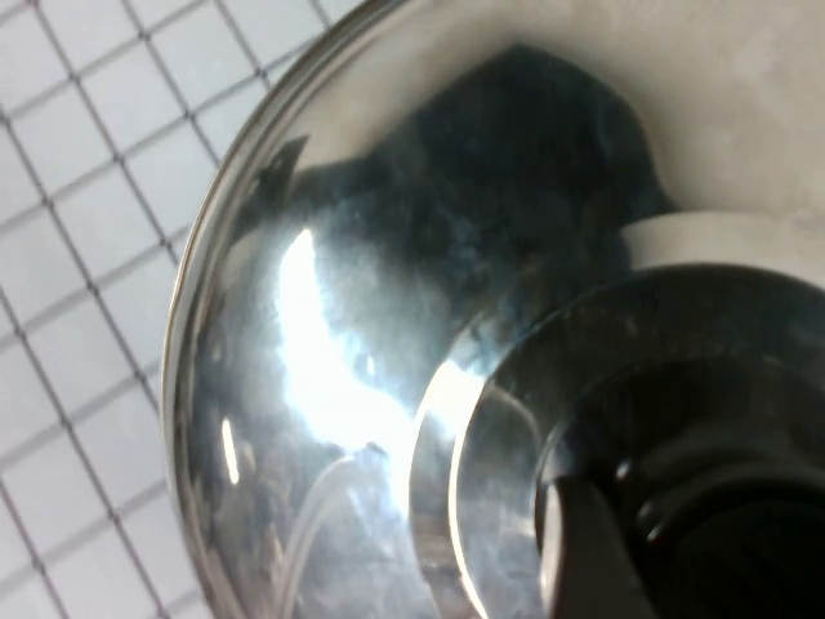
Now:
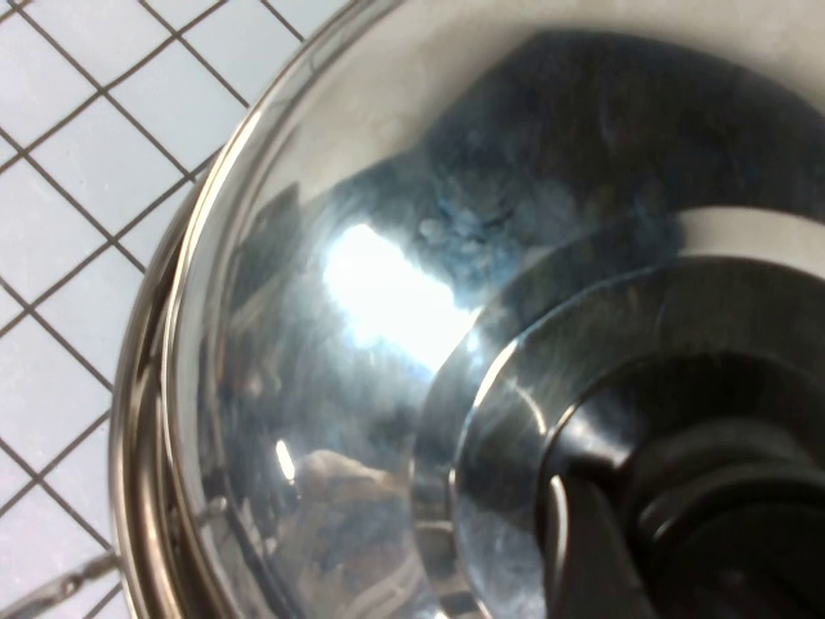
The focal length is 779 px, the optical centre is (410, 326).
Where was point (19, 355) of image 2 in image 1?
hidden
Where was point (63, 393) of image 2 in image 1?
hidden
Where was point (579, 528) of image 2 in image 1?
on the gripper
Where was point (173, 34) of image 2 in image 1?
out of view
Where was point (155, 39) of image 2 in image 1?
out of view
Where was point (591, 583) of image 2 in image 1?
on the gripper
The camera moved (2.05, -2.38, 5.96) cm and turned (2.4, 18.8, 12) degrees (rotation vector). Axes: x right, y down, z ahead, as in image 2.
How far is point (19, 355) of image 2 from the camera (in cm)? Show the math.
In image 1: hidden, so can't triangulate
Depth ≈ 29.0 cm
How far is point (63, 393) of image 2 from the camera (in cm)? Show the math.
In image 1: hidden, so can't triangulate
Depth ≈ 29.0 cm
